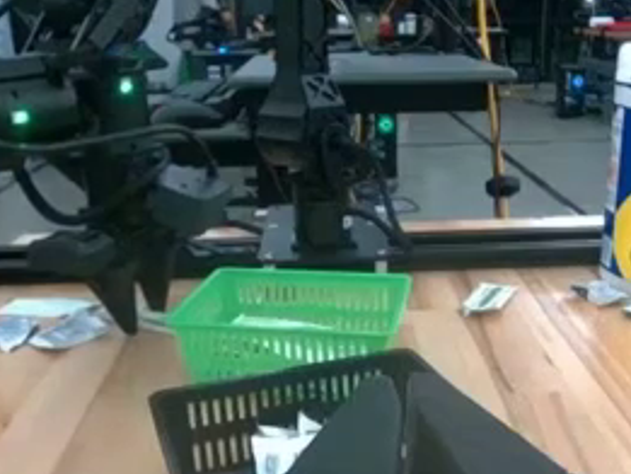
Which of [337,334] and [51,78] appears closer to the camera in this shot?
[337,334]

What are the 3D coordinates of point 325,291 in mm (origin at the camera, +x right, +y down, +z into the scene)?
(8, 42, 597)

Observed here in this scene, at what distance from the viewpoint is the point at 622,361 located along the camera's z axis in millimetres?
553

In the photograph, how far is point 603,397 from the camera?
0.502 m

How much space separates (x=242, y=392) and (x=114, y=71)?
26.7cm

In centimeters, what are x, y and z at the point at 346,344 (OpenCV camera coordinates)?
(2.0, 6.9, 49.7)

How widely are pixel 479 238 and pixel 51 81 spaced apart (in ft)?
1.505

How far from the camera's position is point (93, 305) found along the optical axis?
697 mm

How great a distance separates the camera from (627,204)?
65.9 centimetres

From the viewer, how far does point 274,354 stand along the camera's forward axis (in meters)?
0.508

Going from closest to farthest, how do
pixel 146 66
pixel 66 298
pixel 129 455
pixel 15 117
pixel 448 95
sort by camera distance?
pixel 129 455
pixel 15 117
pixel 146 66
pixel 66 298
pixel 448 95

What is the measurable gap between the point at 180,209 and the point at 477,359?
24.6cm

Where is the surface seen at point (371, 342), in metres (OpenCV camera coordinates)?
(0.036, 0.068, 0.498)

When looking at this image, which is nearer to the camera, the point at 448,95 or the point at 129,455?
the point at 129,455

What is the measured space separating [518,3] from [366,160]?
397.2cm

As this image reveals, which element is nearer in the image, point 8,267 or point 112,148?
point 112,148

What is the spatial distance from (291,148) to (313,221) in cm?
7.7

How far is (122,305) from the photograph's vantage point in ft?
1.996

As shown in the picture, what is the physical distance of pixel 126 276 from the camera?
597 millimetres

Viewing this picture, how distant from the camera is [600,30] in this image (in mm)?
3874

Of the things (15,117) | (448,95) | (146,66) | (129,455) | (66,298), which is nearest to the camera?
(129,455)

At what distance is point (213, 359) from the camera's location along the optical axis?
0.520 metres

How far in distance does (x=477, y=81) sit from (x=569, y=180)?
1.932 m
